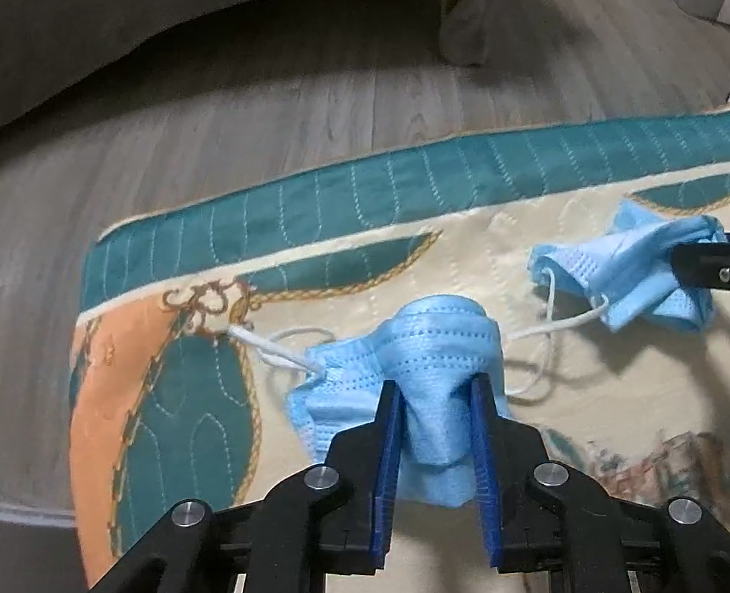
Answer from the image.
| the crumpled blue face mask seen at column 431, row 356 depth value | 4.5 inches |
| the patterned rug seen at column 324, row 234 distance from lens | 8.1 inches |
| nearer of the surface at column 476, row 513 and the surface at column 421, row 36 | the surface at column 476, row 513 |
| the surface at column 109, row 132 camera range | 26.5 inches |
| the surface at column 640, row 319 distance from viewpoint | 6.8 inches |
| the crumpled blue face mask seen at column 431, row 356 distance from the patterned rug seen at column 324, row 234 | 4.3 inches |
| the surface at column 685, row 568 depth estimate | 1.7 inches |
